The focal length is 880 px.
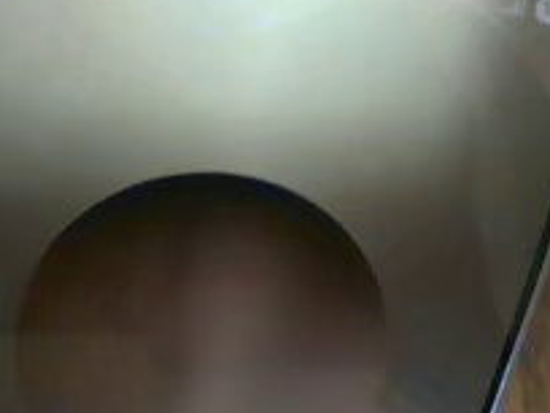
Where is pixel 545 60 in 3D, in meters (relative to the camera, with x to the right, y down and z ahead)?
(0.032, -0.017, 0.111)

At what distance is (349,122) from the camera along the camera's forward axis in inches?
4.30

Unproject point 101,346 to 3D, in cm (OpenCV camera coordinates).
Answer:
(-2.3, 1.9, 11.3)

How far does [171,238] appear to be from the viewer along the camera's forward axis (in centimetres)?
11.0

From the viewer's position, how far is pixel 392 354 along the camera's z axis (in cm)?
12.1

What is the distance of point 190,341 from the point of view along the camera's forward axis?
0.115 m

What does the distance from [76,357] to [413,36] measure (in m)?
0.059

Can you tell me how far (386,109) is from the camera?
110 mm

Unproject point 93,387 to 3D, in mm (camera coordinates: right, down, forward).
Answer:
(-25, 24, 115)

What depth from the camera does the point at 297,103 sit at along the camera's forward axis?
4.23 inches

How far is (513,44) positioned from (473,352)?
0.042m

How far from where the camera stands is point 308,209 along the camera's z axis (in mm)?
112

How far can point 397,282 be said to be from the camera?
0.118 m

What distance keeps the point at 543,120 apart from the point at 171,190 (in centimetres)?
4.7

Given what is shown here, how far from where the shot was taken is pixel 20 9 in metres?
0.098

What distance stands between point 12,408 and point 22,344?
10 mm
